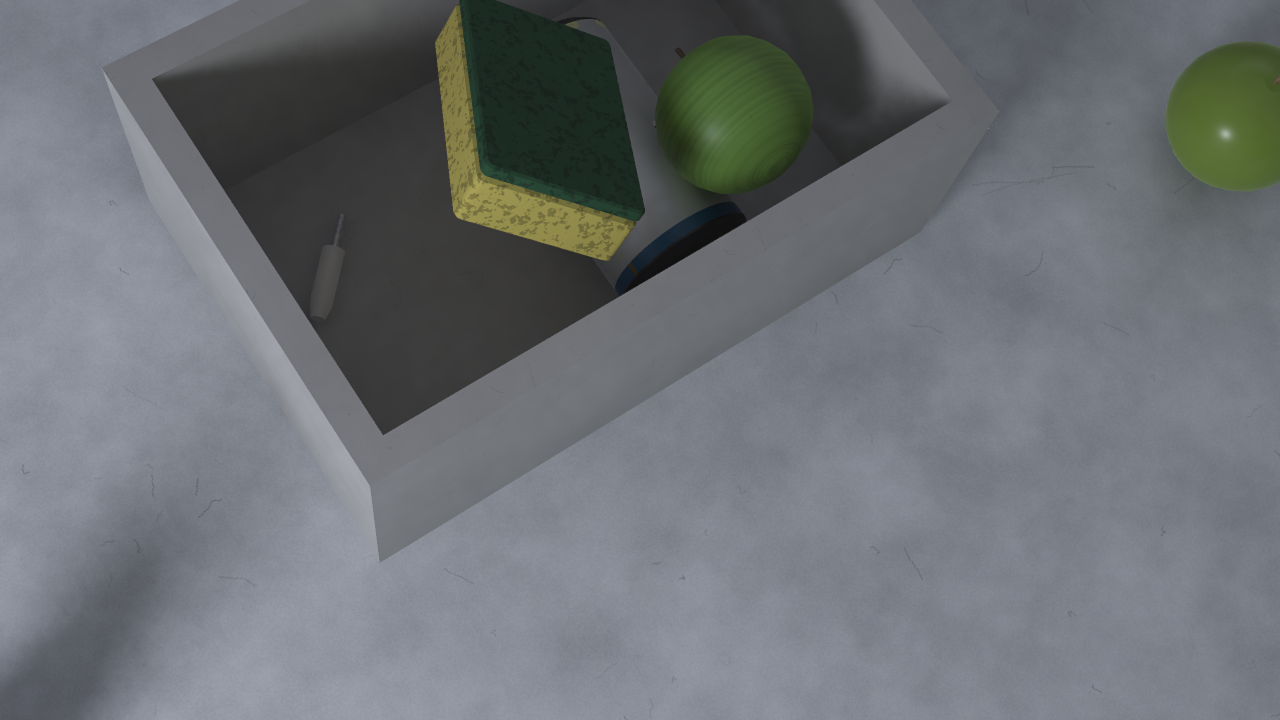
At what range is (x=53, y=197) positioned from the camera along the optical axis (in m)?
0.762

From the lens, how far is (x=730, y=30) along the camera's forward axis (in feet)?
2.724

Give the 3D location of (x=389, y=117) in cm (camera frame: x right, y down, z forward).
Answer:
(-11.8, -11.4, 79.2)

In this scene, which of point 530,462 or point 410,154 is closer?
point 530,462

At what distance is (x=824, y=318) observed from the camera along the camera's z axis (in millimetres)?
786

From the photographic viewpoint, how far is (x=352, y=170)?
781mm

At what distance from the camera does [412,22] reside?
74.1 cm

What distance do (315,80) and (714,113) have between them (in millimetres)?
181

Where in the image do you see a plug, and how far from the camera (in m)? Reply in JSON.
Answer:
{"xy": [327, 274], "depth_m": 0.751}

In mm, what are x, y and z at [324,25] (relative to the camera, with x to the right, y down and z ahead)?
(-131, -139, 699)

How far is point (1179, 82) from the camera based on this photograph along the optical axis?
80.7 centimetres

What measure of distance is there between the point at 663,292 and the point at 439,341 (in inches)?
5.78

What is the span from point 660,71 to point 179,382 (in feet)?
0.891

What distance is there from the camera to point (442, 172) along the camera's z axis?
786 millimetres

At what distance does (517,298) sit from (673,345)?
97mm

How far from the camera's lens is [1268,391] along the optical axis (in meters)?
0.799

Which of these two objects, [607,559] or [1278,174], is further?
[1278,174]

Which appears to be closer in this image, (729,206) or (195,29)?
(195,29)
